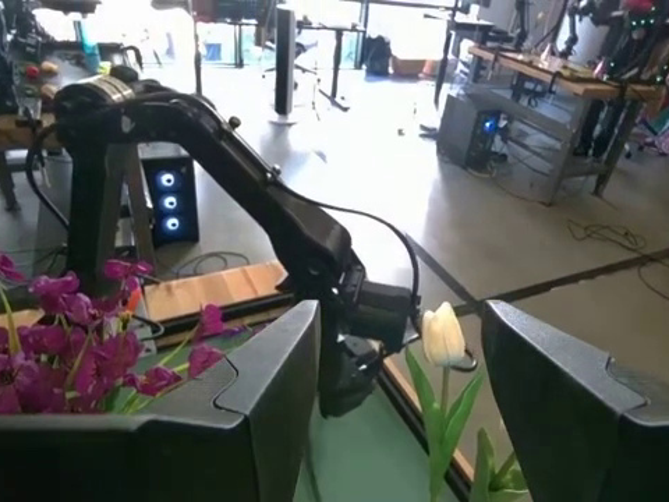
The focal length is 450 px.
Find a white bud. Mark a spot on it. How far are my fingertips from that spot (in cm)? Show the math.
Where the fingertips would meet: at (414, 323), depth ≈ 10.9 cm
White bud: at (445, 335), depth ≈ 34.6 cm
Forward = object depth - fingertip depth = 34.6 - 10.9 = 23.7 cm
Right of the fingertips ≈ 4.7 cm
Down from the fingertips ≈ 4.9 cm
Straight-line distance = √(forward² + right² + down²) = √(23.7² + 4.7² + 4.9²) = 24.7 cm
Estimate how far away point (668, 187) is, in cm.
382.7
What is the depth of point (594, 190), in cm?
356.0
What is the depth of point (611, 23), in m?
3.042
